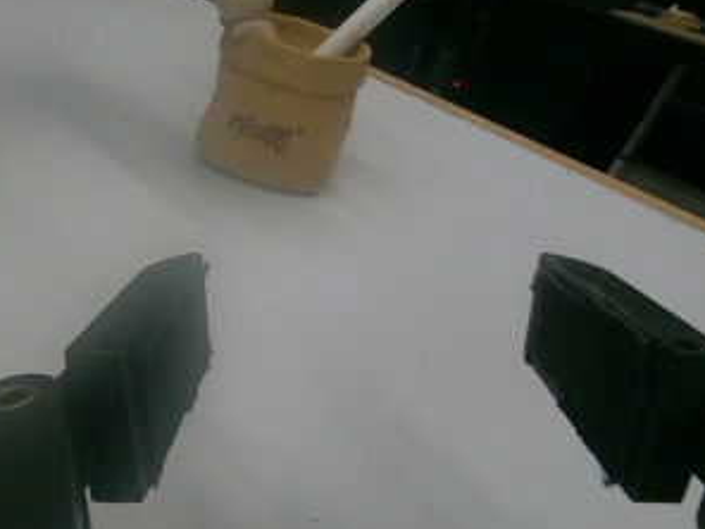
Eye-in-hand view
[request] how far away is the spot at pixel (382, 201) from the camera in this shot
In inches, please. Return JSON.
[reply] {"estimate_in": 12.2}
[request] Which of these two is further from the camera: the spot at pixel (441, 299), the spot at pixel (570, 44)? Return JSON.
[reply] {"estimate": "spot at pixel (570, 44)"}
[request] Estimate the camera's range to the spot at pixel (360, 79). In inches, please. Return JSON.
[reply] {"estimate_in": 10.5}
